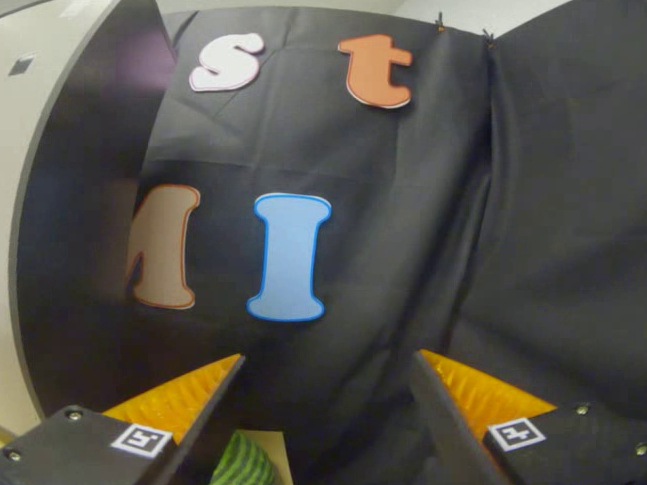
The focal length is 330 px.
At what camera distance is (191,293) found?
0.701 m

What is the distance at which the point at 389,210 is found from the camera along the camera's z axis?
2.354ft

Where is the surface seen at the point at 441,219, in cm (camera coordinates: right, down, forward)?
(26.4, -5.8, 70.1)

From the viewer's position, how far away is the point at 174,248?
69.2 centimetres

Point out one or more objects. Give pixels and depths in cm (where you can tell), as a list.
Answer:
- black cloth wall (584,239): 45.2 cm
- green striped watermelon-like ball (239,478)

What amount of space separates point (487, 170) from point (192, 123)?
0.728m

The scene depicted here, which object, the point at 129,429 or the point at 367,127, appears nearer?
the point at 129,429

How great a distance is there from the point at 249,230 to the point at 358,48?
60.3cm

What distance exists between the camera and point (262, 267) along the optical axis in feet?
2.315

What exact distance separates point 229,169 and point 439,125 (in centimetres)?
51.0

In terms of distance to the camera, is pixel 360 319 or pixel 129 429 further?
pixel 360 319

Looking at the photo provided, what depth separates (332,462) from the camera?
728 millimetres

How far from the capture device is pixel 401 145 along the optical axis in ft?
2.364

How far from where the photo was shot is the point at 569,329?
439 mm

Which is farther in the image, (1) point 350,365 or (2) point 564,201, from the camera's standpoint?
(1) point 350,365

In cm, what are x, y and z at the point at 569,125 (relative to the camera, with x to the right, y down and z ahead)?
(51.2, -27.5, 49.9)

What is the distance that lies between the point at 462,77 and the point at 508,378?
837mm

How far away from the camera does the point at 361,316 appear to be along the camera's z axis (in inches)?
28.00
